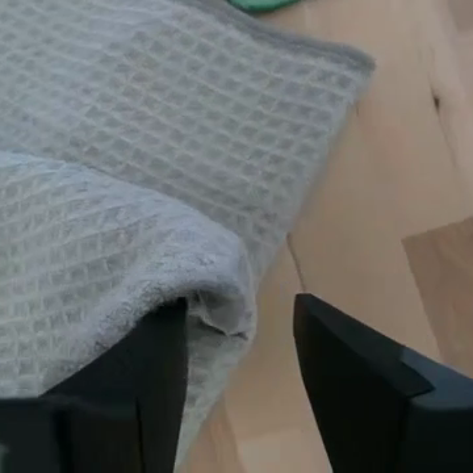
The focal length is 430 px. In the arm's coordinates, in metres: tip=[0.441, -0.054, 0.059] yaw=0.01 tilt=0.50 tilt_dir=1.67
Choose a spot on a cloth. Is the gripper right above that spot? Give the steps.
Cloth: pixel (100, 132)
Going straight down, the gripper lands at: (237, 313)
Offset right in the picture ≈ -0.050 m
Offset up in the picture ≈ 0.069 m
Picture right, in the arm's axes = (cos(yaw), sin(yaw)) = (cos(0.01), sin(0.01)) = (1.000, 0.010)
Picture up, in the arm's axes = (-sin(yaw), cos(yaw)) = (-0.010, 1.000)
Move = offset right * picture right + offset up * picture up = -0.050 * (1.000, 0.010) + 0.069 * (-0.010, 1.000) = (-0.051, 0.069) m
Target = tip + move = (0.441, -0.054) + (-0.051, 0.069) = (0.390, 0.015) m
Length of the move = sqrt((-0.051)^2 + 0.069^2) = 0.086 m
Lined up (within 0.02 m)? 0.086 >= 0.02, so no
